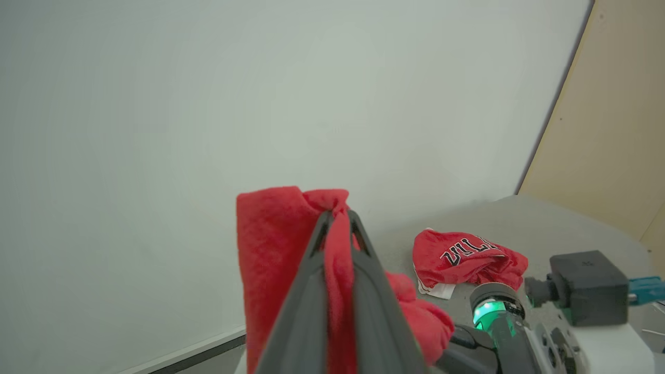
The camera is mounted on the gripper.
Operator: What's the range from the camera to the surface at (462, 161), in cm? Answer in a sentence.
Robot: Along the camera's viewing axis, the surface at (462, 161) is 105.2 centimeters out.
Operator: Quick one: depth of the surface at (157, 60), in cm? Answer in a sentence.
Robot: In camera coordinates, the surface at (157, 60) has a depth of 37.6 centimeters.
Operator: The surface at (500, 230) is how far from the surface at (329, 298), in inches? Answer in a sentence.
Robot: Going straight from the surface at (329, 298) to the surface at (500, 230) covers 34.4 inches.
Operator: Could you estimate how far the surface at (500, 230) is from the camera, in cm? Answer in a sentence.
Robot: The distance between the lens and the surface at (500, 230) is 77.0 centimeters.
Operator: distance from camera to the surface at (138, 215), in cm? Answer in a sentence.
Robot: The surface at (138, 215) lies at roughly 44.3 centimeters from the camera.
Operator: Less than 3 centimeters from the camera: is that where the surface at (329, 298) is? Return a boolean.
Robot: False
